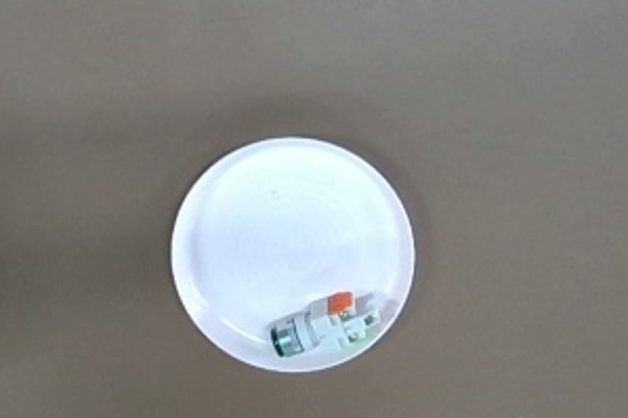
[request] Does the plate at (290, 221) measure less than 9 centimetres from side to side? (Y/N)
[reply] N
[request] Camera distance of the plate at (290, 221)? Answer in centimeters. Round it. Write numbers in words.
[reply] Sixty-three centimetres
